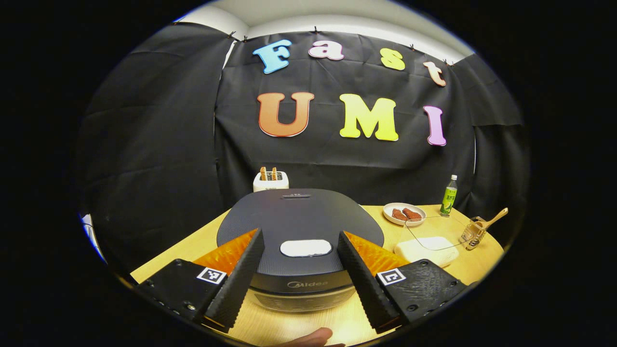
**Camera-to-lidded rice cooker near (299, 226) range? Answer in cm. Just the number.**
17.5

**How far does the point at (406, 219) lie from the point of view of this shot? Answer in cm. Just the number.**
49.8

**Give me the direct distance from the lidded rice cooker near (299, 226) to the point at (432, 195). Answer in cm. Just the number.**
103.0

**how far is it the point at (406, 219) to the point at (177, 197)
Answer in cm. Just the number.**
107.7

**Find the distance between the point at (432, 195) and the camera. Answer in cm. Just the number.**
76.5

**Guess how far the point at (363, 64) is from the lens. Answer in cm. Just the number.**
67.9

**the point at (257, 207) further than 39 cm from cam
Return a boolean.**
False

